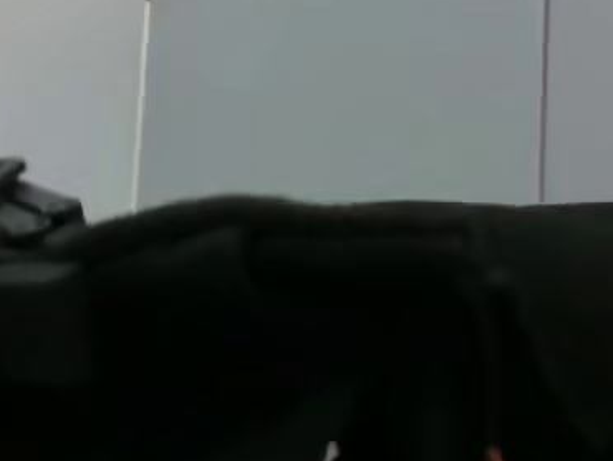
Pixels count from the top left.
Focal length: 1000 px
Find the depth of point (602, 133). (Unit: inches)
Depth: 21.1 in.

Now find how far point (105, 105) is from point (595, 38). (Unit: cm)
They're about 44.5 cm apart.

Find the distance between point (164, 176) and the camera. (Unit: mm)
Roughly 827 mm.

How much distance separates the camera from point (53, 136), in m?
That's 0.814 m.

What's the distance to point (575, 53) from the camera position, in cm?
I'd estimate 55.1 cm.

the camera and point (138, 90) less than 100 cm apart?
yes

